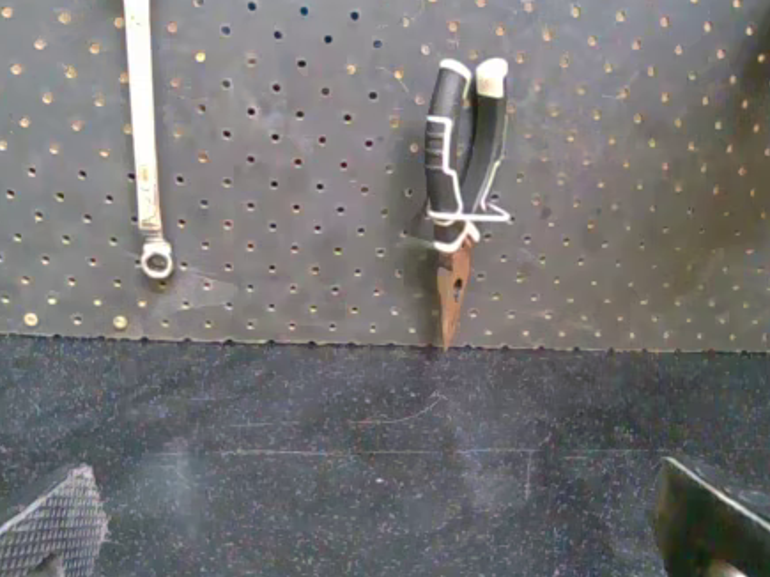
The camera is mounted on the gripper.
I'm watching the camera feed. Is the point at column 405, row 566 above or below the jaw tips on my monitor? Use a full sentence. In the camera image, the point at column 405, row 566 is below the jaw tips.
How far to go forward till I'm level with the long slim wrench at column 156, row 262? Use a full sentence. In the gripper's forward direction, the gap from the tips to the long slim wrench at column 156, row 262 measures 227mm.
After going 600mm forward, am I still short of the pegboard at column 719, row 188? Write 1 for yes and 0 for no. 0
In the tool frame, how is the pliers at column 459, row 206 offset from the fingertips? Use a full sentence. In the end effector's own frame, reaching the pliers at column 459, row 206 takes a move of 36mm to the right, 26mm down and 229mm forward.
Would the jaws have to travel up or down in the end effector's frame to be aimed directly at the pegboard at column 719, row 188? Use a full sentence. In the gripper's own frame, pointing straight at the pegboard at column 719, row 188 requires the gripper to move down.
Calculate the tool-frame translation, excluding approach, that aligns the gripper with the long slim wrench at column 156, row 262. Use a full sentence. To center the long slim wrench at column 156, row 262 on the tool axis, the gripper moves 137mm to the left and 64mm down.
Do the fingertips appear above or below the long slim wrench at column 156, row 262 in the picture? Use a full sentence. In the picture, the fingertips are below the long slim wrench at column 156, row 262.
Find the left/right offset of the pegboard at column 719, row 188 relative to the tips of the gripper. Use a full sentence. Measured sideways from the fingers, the position of the pegboard at column 719, row 188 is 201mm to the right.
